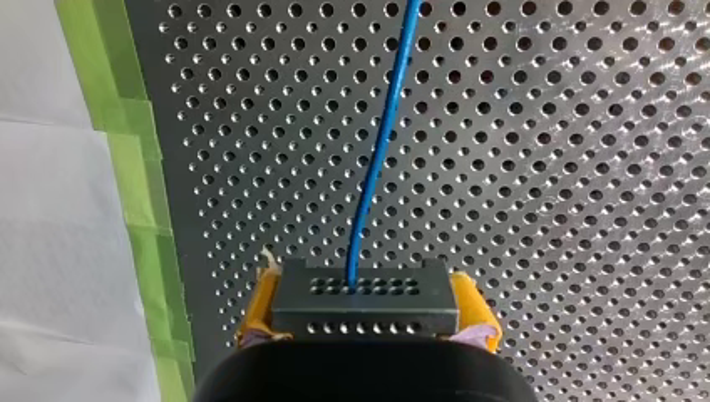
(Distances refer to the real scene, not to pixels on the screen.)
### I want to know how far pixel (123, 138) is from pixel (508, 108).
Approximately 0.279 m.

### Measure pixel (121, 325) to pixel (608, 64), straight line.
Approximately 0.463 m.

### How much greater is the camera distance to pixel (111, 293) than to pixel (508, 108)?
Approximately 0.140 m.

